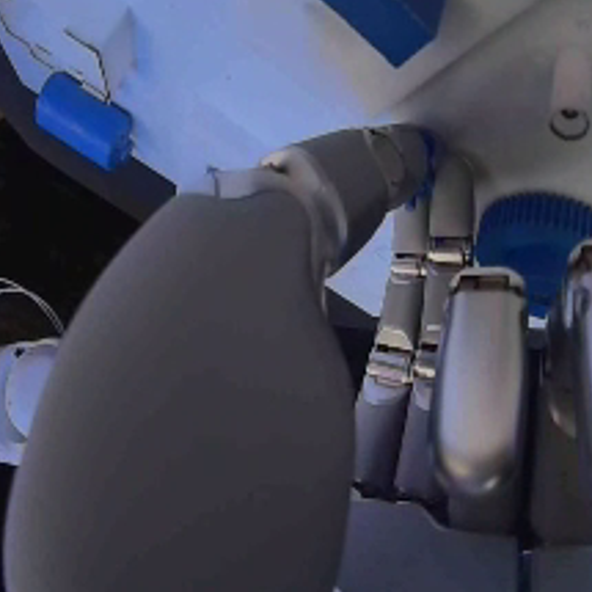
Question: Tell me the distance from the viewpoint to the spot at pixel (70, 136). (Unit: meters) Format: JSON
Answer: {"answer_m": 0.207}

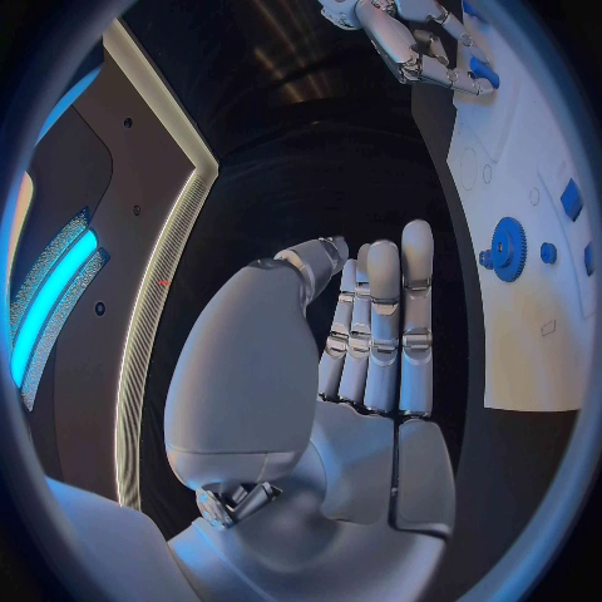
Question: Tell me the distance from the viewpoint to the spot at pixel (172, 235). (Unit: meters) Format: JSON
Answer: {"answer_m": 1.464}

